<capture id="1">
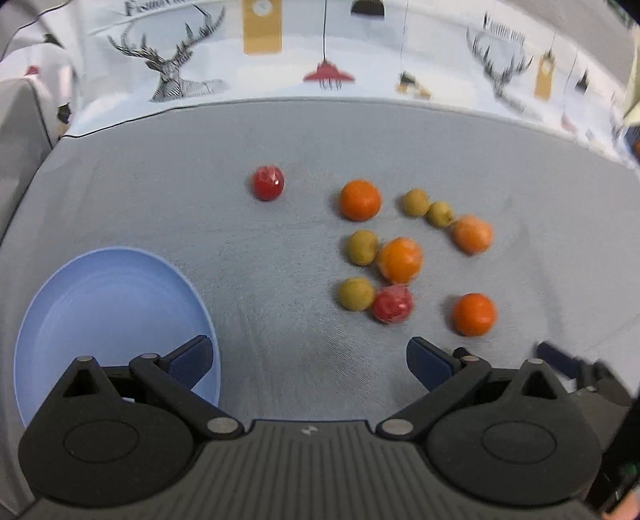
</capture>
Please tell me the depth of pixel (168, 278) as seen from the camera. Pixel (168, 278) has a depth from the camera of 20.6 cm.
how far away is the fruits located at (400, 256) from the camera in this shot Measured from the camera, the fruits located at (400, 256) is 22.9 cm away.
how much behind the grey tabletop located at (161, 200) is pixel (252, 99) The range offset of pixel (252, 99) beyond the grey tabletop located at (161, 200) is 8.6 cm.
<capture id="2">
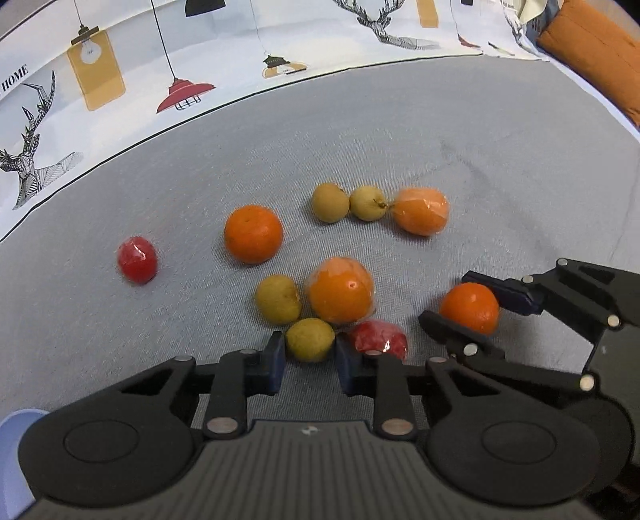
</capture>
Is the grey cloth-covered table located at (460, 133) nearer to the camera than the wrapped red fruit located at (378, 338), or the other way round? Of the wrapped red fruit located at (378, 338) and the grey cloth-covered table located at (460, 133), the lower depth value goes to the wrapped red fruit.
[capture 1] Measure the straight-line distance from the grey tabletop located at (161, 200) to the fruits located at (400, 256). Between the grey tabletop located at (161, 200) and the fruits located at (400, 256), the distance is 23.1 cm.
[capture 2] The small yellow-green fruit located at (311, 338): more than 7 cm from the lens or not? yes
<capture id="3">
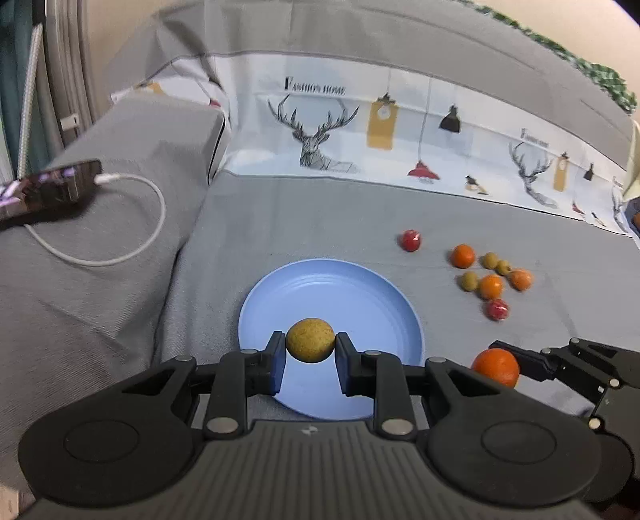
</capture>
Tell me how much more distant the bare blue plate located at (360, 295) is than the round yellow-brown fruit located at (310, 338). Depth-wise, the bare blue plate located at (360, 295) exceeds the round yellow-brown fruit located at (310, 338) by 22.4 cm.
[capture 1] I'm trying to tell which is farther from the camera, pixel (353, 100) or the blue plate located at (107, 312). Of pixel (353, 100) and the blue plate located at (107, 312), the one with the larger depth is pixel (353, 100).
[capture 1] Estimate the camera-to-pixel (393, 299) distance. Pixel (393, 299) lies at roughly 21.5 cm from the camera.
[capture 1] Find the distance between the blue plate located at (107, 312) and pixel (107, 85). The distance from the blue plate located at (107, 312) to pixel (107, 85) is 40.3 cm.
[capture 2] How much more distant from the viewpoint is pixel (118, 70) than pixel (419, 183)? Pixel (118, 70) is more remote from the camera than pixel (419, 183) by 3.8 cm.
